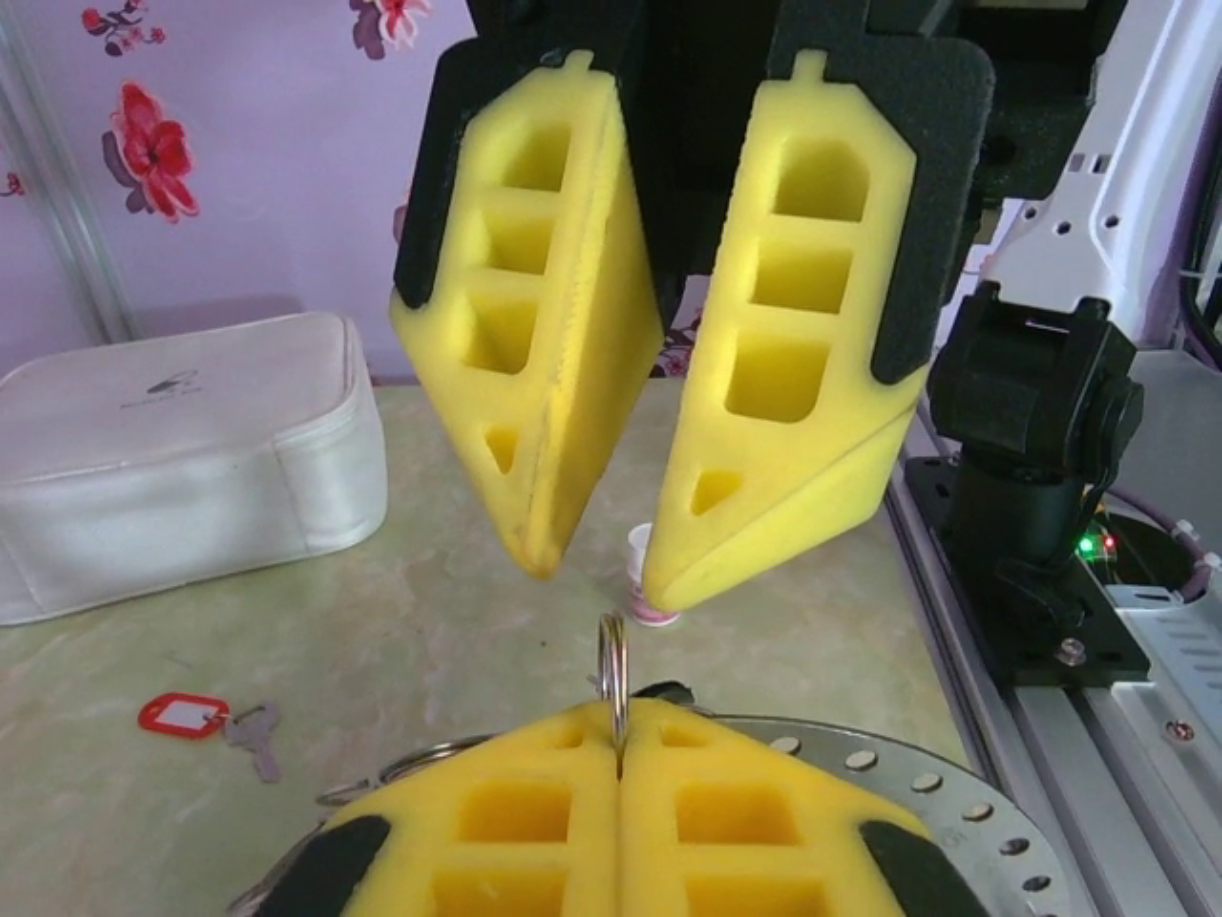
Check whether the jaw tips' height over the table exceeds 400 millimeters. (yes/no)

No.

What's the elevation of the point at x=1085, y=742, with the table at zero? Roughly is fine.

Around 0 millimeters.

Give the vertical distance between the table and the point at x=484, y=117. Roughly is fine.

Around 273 millimeters.

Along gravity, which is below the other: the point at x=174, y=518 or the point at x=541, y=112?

The point at x=174, y=518.

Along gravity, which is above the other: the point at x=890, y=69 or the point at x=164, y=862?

The point at x=890, y=69.

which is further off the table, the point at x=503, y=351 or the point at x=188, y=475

The point at x=503, y=351.

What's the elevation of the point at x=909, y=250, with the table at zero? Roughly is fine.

Around 258 millimeters.

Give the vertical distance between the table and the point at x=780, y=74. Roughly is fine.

Around 276 millimeters.

